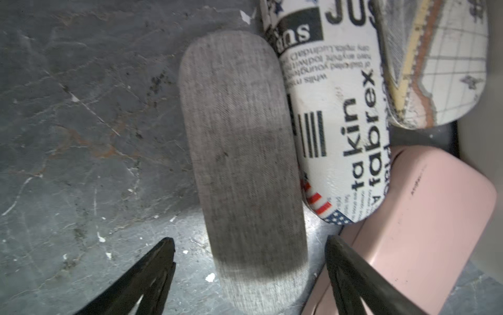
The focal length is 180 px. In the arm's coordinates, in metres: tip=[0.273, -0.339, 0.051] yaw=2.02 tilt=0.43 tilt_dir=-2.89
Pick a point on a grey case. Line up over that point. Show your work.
Grey case: at (239, 136)
Going straight down, the gripper lands at: (250, 246)
Gap right in the picture: about -0.007 m
Gap up in the picture: about 0.058 m
Picture right, in the arm's axes = (cos(yaw), sin(yaw)) = (cos(2.02), sin(2.02)) = (-0.434, 0.901)
Picture up, in the arm's axes = (-sin(yaw), cos(yaw)) = (-0.901, -0.434)
Move = gap right * picture right + gap up * picture up = -0.007 * (-0.434, 0.901) + 0.058 * (-0.901, -0.434) = (-0.049, -0.031) m
Goal = tip + move = (0.273, -0.339) + (-0.049, -0.031) = (0.224, -0.370) m
Length of the move = sqrt((-0.049)^2 + (-0.031)^2) = 0.058 m
Lined up to begin with (within 0.02 m)? 0.058 >= 0.02, so no
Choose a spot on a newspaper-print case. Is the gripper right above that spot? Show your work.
Newspaper-print case: at (334, 122)
Going straight down, the gripper lands at: (250, 246)
Gap right in the picture: about 0.044 m
Gap up in the picture: about 0.064 m
Picture right, in the arm's axes = (cos(yaw), sin(yaw)) = (cos(2.02), sin(2.02)) = (-0.434, 0.901)
Picture up, in the arm's axes = (-sin(yaw), cos(yaw)) = (-0.901, -0.434)
Move = gap right * picture right + gap up * picture up = 0.044 * (-0.434, 0.901) + 0.064 * (-0.901, -0.434) = (-0.077, 0.012) m
Goal = tip + move = (0.273, -0.339) + (-0.077, 0.012) = (0.196, -0.327) m
Length of the move = sqrt((-0.077)^2 + 0.012^2) = 0.078 m
Lined up (within 0.02 m)? 0.078 >= 0.02, so no
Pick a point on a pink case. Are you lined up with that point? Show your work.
Pink case: at (422, 218)
Going straight down, the gripper lands at: (250, 246)
Gap right in the picture: about 0.109 m
Gap up in the picture: about 0.010 m
Picture right, in the arm's axes = (cos(yaw), sin(yaw)) = (cos(2.02), sin(2.02)) = (-0.434, 0.901)
Picture up, in the arm's axes = (-sin(yaw), cos(yaw)) = (-0.901, -0.434)
Move = gap right * picture right + gap up * picture up = 0.109 * (-0.434, 0.901) + 0.010 * (-0.901, -0.434) = (-0.056, 0.094) m
Goal = tip + move = (0.273, -0.339) + (-0.056, 0.094) = (0.217, -0.245) m
Length of the move = sqrt((-0.056)^2 + 0.094^2) = 0.109 m
Lined up (within 0.02 m)? 0.109 >= 0.02, so no
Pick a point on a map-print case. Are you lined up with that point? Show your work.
Map-print case: at (448, 68)
Going straight down, the gripper lands at: (250, 246)
Gap right in the picture: about 0.114 m
Gap up in the picture: about 0.095 m
Picture right, in the arm's axes = (cos(yaw), sin(yaw)) = (cos(2.02), sin(2.02)) = (-0.434, 0.901)
Picture up, in the arm's axes = (-sin(yaw), cos(yaw)) = (-0.901, -0.434)
Move = gap right * picture right + gap up * picture up = 0.114 * (-0.434, 0.901) + 0.095 * (-0.901, -0.434) = (-0.135, 0.061) m
Goal = tip + move = (0.273, -0.339) + (-0.135, 0.061) = (0.138, -0.278) m
Length of the move = sqrt((-0.135)^2 + 0.061^2) = 0.148 m
Lined up (within 0.02 m)? 0.148 >= 0.02, so no
